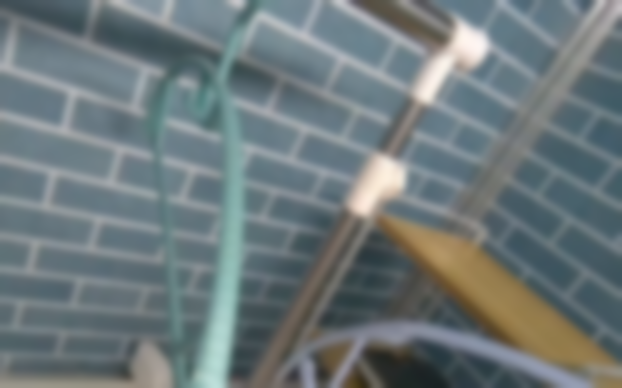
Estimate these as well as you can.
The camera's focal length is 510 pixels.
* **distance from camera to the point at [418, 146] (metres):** 0.780
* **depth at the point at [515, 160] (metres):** 0.860
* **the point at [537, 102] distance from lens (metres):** 0.840
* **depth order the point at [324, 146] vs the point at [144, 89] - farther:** point at [324, 146]
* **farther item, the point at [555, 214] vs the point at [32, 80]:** point at [555, 214]
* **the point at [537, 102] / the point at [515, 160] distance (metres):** 0.078
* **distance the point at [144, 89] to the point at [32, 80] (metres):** 0.107
